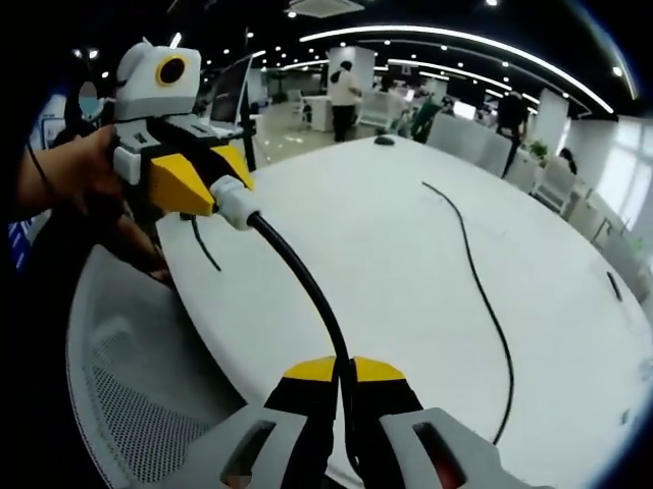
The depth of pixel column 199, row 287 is 30.1 cm.
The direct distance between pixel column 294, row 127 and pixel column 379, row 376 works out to 486.8 cm.
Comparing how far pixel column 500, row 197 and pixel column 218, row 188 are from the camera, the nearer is pixel column 218, row 188.
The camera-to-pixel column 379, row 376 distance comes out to 8.0 cm.
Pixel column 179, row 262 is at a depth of 33.7 cm.
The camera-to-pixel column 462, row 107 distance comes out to 226.2 cm.
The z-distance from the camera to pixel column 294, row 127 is 400.2 cm.
